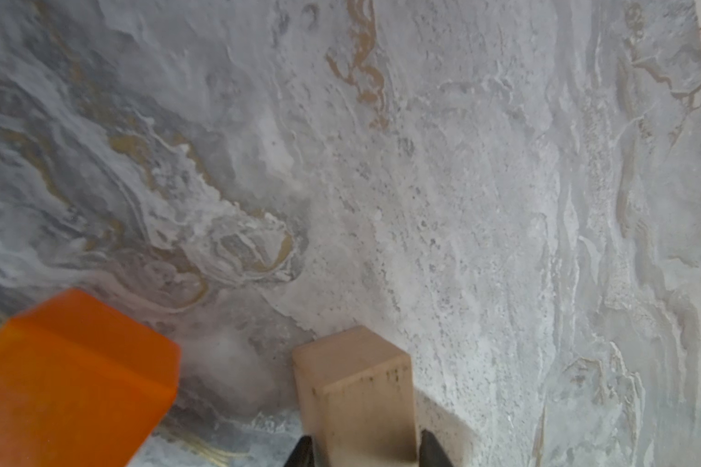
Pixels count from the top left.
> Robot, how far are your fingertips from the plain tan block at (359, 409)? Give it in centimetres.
About 1.9 cm from the plain tan block at (359, 409).
